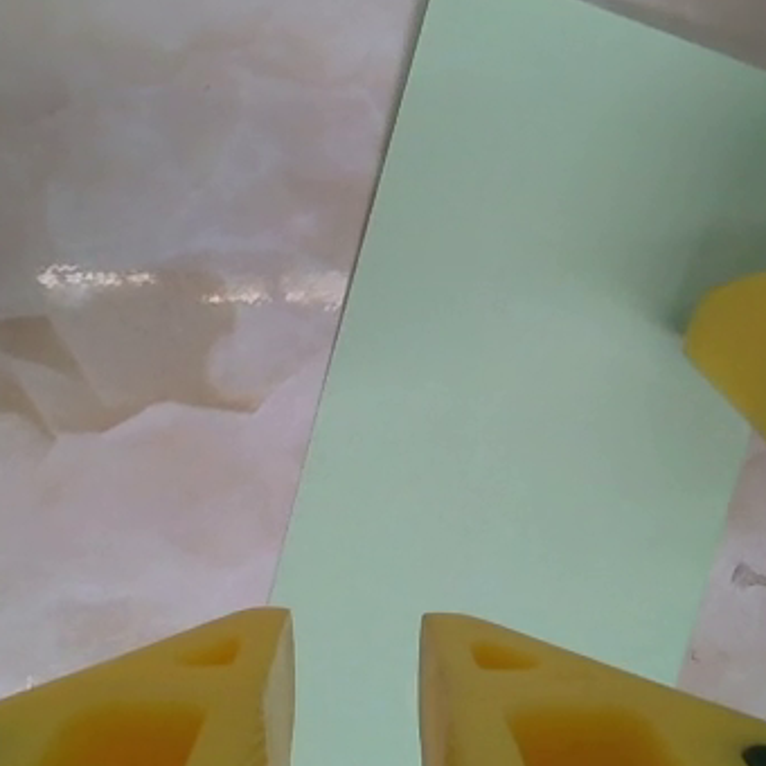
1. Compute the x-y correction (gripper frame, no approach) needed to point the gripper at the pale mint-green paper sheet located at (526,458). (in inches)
1.4in right, 1.3in down
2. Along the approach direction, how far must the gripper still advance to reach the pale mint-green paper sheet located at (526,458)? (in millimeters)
around 86mm
